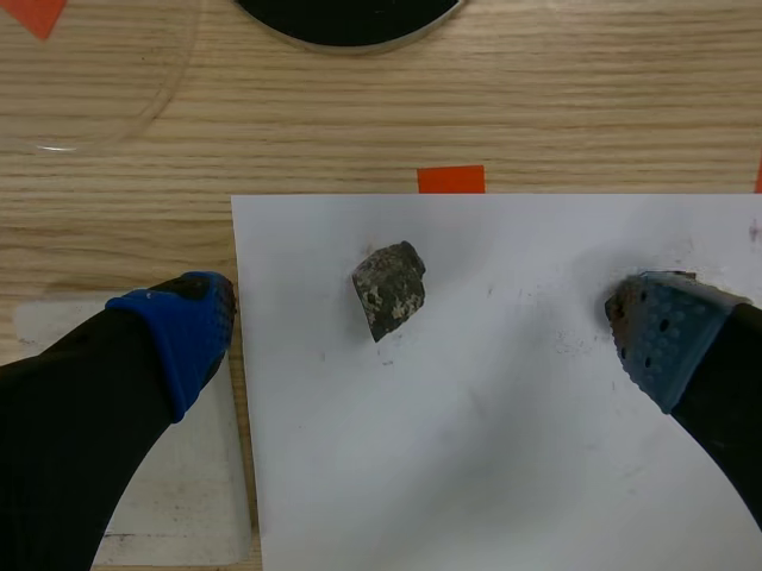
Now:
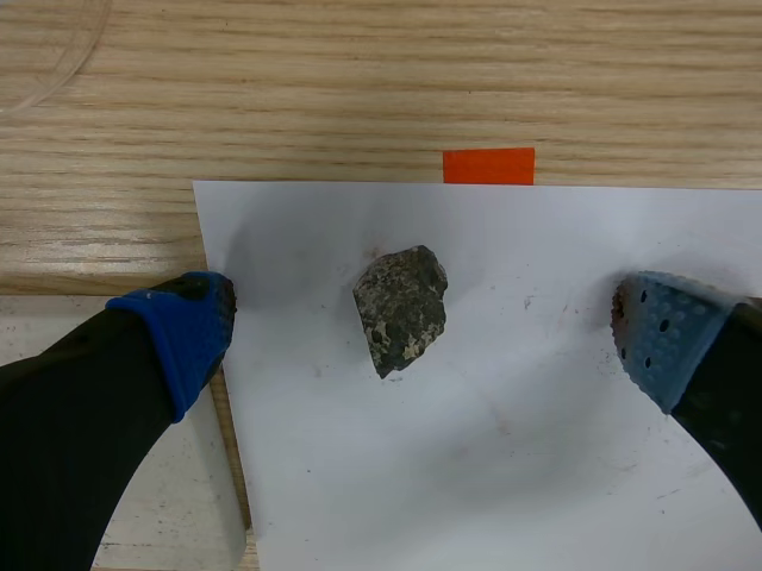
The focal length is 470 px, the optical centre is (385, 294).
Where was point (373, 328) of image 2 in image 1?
[368, 292]
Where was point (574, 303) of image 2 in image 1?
[527, 287]
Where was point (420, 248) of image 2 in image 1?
[404, 242]
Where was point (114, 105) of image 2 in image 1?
[178, 140]
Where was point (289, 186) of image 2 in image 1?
[304, 197]
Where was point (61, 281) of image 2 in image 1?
[116, 279]
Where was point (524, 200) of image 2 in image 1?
[479, 204]
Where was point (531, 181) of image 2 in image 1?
[483, 190]
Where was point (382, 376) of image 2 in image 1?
[376, 339]
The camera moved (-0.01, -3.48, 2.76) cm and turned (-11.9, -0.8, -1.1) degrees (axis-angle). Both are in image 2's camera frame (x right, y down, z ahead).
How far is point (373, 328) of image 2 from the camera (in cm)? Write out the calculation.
Same point in image 1: (368, 292)
Lens distortion: small
With the camera's turn undone = (368, 292) rotated by (11.9, 0.8, 1.1) degrees = (375, 193)
Parallax in y = 193 - 328 = -135 px
Pixels from centre = 193 - 294 = -101 px
Depth = (focal length * move down - pixels from centre * move ahead) / parallax = (470 * (-3.48) - (-101) * 2.76) / (-135) = (-1635.6 - (-278.76)) / (-135) = -1356.84 / (-135) = 10.1 cm
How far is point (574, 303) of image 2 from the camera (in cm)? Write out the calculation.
Same point in image 1: (527, 287)
Lens distortion: small
With the camera's turn undone = (527, 287) rotated by (11.9, 0.8, 1.1) degrees = (539, 190)
Parallax in y = 190 - 303 = -113 px
Pixels from centre = 190 - 294 = -104 px
Depth = (focal length * move down - pixels from centre * move ahead) / parallax = (470 * (-3.48) - (-104) * 2.76) / (-113) = (-1635.6 - (-287.04)) / (-113) = -1348.56 / (-113) = 11.9 cm
